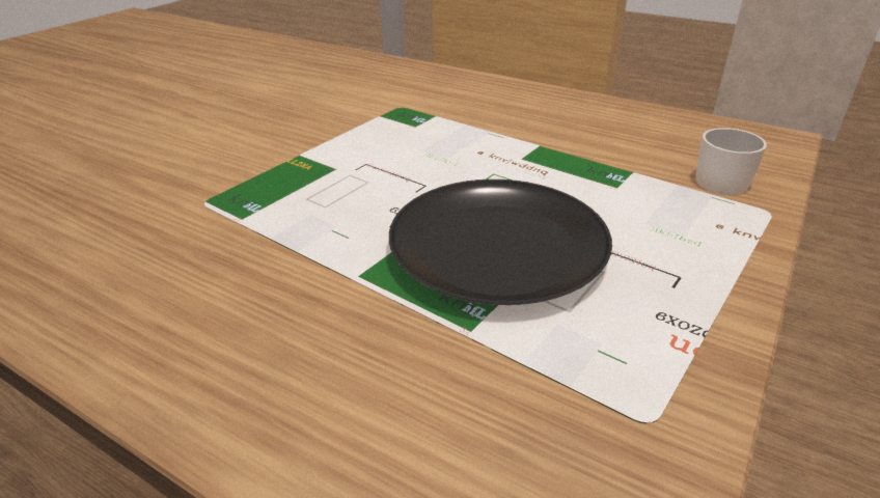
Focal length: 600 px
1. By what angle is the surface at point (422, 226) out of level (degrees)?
~21 degrees.
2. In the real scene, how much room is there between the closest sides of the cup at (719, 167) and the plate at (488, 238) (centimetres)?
~12.4 cm.
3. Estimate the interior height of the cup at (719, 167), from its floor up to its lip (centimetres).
~3.8 cm.
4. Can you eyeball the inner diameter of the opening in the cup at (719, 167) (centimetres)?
~4.6 cm.
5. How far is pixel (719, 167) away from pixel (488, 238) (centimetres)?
~21.1 cm.
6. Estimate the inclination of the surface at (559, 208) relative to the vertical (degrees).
~62 degrees.
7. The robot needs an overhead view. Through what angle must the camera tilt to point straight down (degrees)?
~55 degrees.
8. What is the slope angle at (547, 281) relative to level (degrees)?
~2 degrees.
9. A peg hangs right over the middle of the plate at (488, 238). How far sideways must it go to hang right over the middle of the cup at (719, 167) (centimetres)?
~23.0 cm.
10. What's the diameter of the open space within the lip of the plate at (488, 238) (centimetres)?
~15.7 cm.
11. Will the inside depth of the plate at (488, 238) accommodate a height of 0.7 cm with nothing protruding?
Yes.
